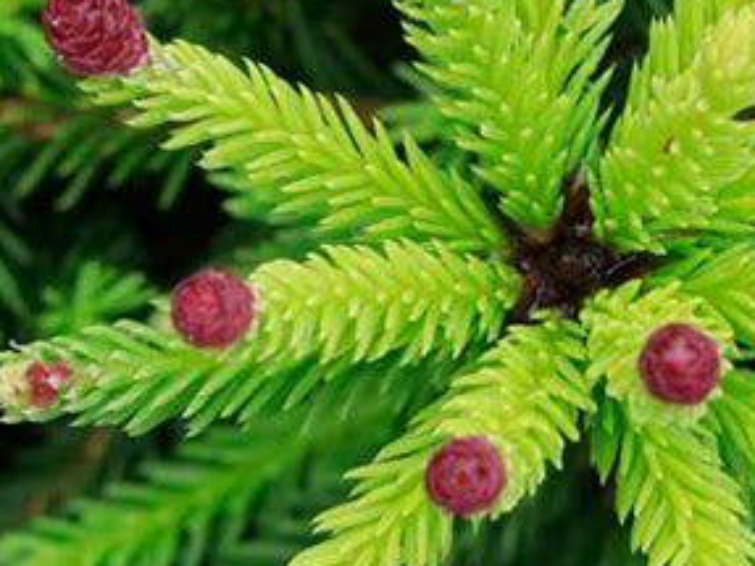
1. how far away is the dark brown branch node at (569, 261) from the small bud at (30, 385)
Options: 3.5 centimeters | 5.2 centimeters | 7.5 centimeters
7.5 centimeters
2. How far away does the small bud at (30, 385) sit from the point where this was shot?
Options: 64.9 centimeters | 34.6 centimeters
34.6 centimeters
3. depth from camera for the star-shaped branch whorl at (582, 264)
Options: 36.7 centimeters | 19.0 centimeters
36.7 centimeters
